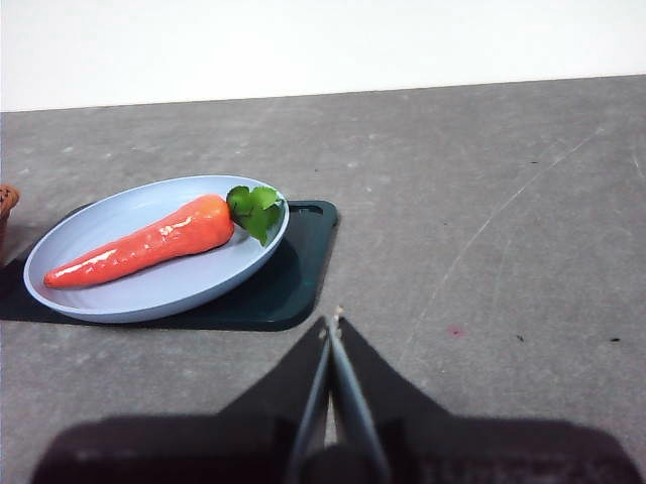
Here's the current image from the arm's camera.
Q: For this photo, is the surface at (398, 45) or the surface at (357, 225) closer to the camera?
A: The surface at (357, 225).
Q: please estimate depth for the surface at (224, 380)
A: 269 mm.
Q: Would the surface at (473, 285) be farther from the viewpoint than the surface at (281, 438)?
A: Yes.
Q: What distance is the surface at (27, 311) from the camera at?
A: 333 mm.
